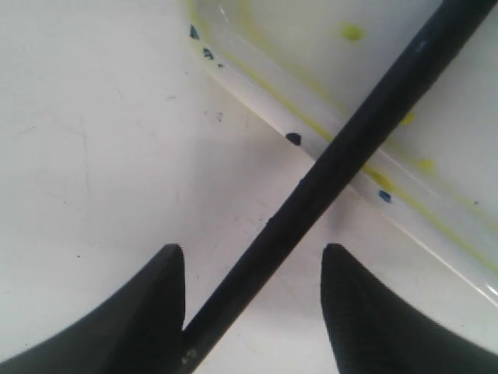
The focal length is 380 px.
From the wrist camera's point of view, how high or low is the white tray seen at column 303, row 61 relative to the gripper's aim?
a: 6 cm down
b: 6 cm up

b: 6 cm up

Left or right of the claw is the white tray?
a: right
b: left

a: right

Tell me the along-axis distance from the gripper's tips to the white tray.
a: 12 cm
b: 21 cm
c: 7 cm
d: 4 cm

d: 4 cm

